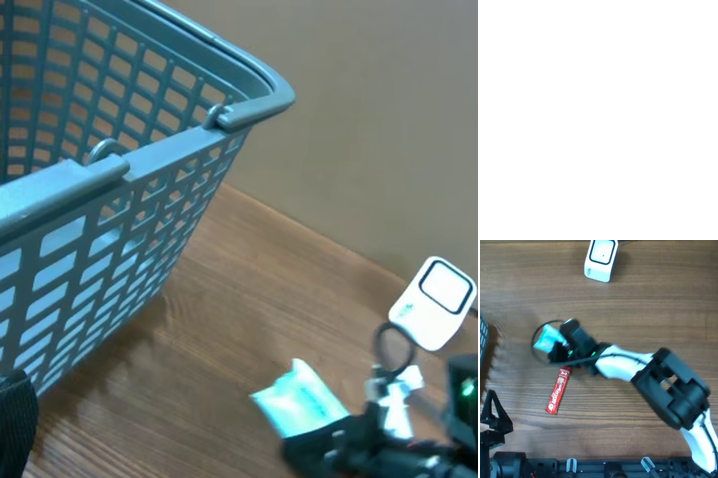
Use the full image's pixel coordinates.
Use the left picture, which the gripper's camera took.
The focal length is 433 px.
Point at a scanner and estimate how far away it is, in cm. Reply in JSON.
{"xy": [437, 304], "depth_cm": 61.9}
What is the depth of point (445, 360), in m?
0.634
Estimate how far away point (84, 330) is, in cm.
31.4
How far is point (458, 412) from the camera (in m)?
0.308
